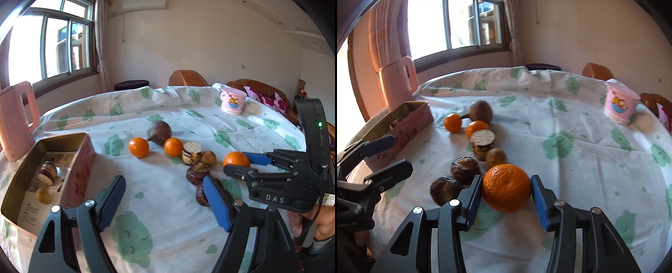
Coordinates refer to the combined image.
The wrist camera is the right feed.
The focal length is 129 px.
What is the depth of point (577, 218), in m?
0.062
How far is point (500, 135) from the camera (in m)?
0.208
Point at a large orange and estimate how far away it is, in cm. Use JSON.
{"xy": [506, 187], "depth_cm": 9.9}
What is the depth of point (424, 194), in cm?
13.1
